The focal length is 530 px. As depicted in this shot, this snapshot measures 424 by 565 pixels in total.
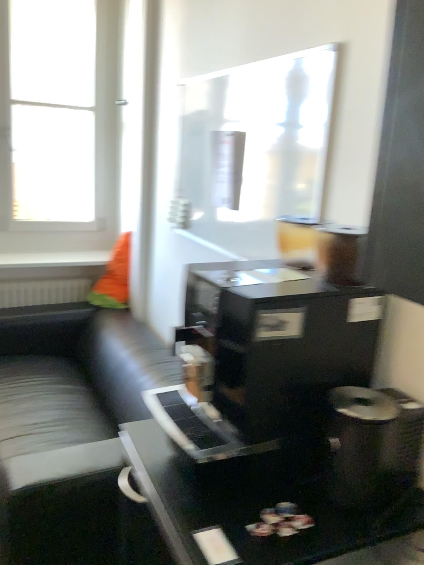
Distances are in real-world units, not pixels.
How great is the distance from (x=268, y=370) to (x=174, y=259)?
4.72ft

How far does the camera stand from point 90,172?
3527mm

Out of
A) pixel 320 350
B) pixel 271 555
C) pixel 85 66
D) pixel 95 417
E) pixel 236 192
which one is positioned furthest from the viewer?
pixel 85 66

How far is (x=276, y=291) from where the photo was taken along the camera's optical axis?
3.50 ft

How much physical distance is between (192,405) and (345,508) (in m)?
0.38

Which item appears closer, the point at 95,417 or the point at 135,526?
the point at 135,526

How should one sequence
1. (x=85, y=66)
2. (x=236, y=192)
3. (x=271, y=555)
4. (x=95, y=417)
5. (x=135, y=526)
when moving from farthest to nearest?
(x=85, y=66) → (x=95, y=417) → (x=236, y=192) → (x=135, y=526) → (x=271, y=555)

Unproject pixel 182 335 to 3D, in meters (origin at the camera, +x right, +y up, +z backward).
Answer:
(-0.07, -0.12, -1.17)

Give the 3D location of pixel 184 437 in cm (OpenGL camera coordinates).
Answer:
(-6, -34, -116)

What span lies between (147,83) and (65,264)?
120cm

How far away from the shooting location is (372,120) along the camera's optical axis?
1.26 meters

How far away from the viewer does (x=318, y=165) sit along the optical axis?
57.5 inches

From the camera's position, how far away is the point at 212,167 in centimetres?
205

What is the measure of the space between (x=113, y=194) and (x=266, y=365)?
2.66 m

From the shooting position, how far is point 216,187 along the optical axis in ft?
6.63

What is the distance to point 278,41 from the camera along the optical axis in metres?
1.61

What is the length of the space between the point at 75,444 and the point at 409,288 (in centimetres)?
145

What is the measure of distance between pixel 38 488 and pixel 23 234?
215 cm

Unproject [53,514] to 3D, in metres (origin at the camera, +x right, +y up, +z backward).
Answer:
(-0.47, -0.69, -1.61)

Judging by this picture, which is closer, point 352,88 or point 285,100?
point 352,88

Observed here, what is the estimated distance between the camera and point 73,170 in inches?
137

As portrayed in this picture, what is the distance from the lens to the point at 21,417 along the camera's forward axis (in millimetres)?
2319
